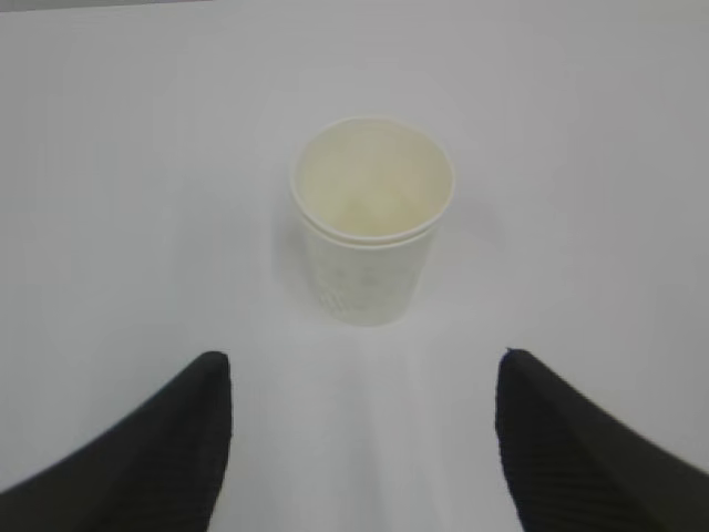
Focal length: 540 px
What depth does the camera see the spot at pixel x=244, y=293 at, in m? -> 0.302 m
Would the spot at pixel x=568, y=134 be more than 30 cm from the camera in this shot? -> yes
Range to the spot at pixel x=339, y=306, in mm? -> 270 mm
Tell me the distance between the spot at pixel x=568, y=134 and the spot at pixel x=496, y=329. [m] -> 0.172 m
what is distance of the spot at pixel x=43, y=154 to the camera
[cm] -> 36.4 cm
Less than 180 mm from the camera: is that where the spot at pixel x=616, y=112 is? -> no
